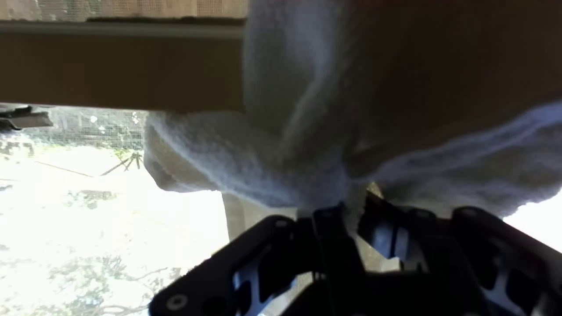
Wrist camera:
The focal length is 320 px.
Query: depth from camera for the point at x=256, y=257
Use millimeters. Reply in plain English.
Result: From where the picture was taken, the point at x=256, y=257 is about 104 mm away.
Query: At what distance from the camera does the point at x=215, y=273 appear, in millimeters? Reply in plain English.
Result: The camera sees the point at x=215, y=273 at a depth of 94 mm.
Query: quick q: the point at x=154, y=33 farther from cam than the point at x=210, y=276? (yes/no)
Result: Yes.
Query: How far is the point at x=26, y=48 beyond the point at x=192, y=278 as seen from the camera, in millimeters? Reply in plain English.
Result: The depth of the point at x=26, y=48 exceeds that of the point at x=192, y=278 by 30 mm.
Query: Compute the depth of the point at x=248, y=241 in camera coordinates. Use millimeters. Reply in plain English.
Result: The z-distance from the camera to the point at x=248, y=241 is 109 mm.
